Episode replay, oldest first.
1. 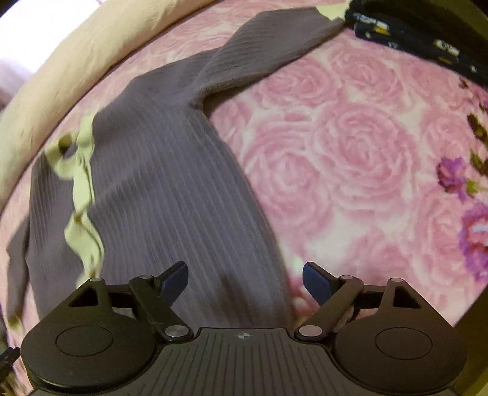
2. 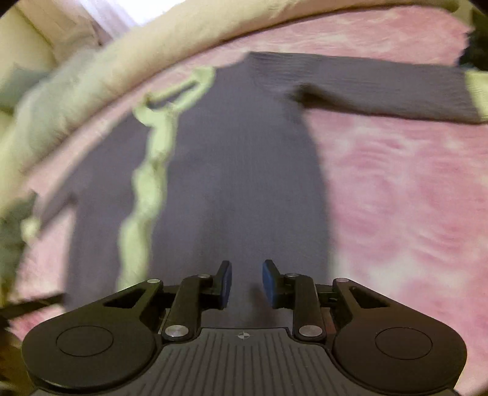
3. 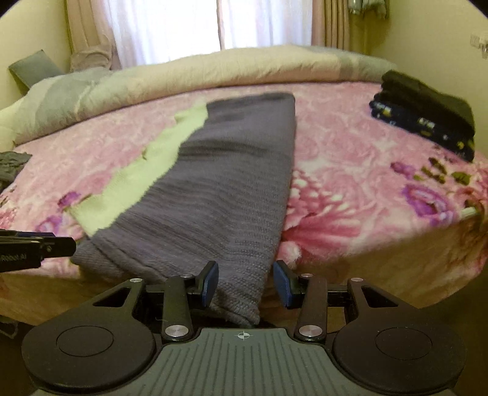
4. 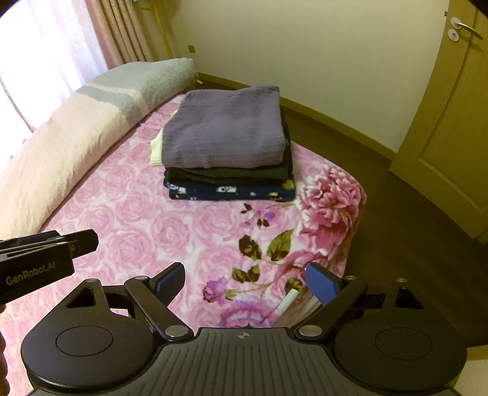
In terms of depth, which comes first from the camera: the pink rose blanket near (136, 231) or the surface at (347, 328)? The surface at (347, 328), it seems.
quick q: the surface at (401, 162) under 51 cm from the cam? nope
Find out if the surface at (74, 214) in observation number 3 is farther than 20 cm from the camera yep
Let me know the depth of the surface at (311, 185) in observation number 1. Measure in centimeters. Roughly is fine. It's about 24 cm away.
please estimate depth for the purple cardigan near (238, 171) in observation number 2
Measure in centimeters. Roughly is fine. It's roughly 27 cm from the lens.
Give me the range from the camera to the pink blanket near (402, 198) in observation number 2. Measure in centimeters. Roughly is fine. Depth: 19 cm.
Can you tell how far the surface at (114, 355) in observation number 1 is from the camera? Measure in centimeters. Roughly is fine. I'd say 4 cm.
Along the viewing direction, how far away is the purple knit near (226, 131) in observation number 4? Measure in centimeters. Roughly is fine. About 46 cm from the camera.
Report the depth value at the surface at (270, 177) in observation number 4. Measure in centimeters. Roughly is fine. Roughly 49 cm from the viewpoint.
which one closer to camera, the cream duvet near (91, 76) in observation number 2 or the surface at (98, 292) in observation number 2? The nearer one is the surface at (98, 292) in observation number 2.
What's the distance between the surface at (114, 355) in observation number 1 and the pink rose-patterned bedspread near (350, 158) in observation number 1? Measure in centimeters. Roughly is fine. Best guess: 26 cm.
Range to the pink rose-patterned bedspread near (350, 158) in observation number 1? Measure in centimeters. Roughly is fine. Estimated at 23 cm.
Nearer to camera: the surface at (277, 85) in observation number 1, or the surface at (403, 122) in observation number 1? The surface at (403, 122) in observation number 1.
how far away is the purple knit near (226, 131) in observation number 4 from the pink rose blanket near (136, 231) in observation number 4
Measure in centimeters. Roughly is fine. That's roughly 34 cm.
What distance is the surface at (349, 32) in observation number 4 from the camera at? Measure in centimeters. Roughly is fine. The depth is 81 cm.
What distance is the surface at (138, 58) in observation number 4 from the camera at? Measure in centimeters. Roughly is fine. Roughly 152 cm.
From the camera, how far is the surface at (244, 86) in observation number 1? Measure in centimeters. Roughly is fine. Maybe 30 cm.
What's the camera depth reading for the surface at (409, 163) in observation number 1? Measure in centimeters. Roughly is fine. The depth is 21 cm.
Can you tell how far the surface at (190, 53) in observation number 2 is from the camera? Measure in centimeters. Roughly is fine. I'd estimate 49 cm.
